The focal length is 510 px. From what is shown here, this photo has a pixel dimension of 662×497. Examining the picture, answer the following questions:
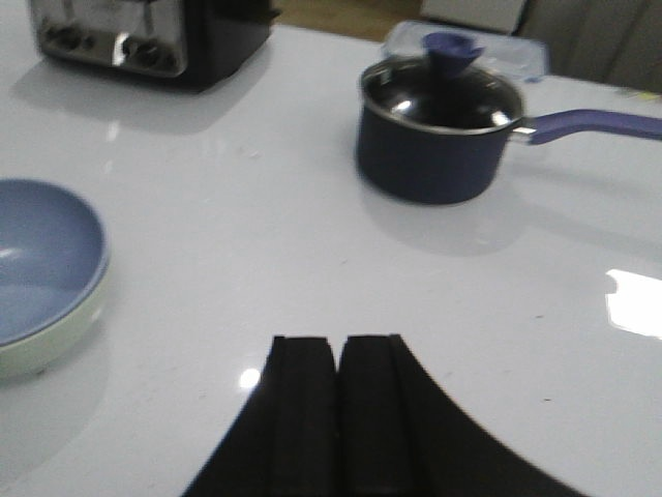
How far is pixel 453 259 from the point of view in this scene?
1.557ft

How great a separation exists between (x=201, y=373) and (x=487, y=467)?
31.5 centimetres

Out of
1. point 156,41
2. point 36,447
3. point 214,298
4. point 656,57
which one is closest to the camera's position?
point 36,447

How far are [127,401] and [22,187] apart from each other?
17.4cm

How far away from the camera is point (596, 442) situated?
34.5 cm

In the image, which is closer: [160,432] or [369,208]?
[160,432]

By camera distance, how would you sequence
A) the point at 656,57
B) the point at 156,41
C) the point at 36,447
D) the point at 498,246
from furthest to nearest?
the point at 656,57 → the point at 156,41 → the point at 498,246 → the point at 36,447

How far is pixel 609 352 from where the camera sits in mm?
404

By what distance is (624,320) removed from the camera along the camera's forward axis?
0.43 m

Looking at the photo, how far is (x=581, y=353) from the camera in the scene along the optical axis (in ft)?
1.32

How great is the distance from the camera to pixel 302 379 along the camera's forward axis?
0.10 metres

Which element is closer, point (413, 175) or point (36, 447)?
point (36, 447)

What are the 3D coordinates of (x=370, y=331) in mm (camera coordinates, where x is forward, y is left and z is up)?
(401, -34, -75)

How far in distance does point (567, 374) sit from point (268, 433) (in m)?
0.36

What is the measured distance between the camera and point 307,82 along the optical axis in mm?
742

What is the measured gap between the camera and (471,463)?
0.243ft

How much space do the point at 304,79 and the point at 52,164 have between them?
363mm

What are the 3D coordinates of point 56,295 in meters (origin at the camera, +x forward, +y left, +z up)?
(0.380, 0.200, -0.044)

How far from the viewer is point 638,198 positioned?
1.891 ft

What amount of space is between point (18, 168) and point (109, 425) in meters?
0.33

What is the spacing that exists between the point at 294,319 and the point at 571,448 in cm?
21.2

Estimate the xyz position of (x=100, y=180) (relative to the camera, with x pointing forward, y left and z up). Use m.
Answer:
(0.525, 0.232, 0.057)

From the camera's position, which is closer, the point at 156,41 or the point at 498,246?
the point at 498,246
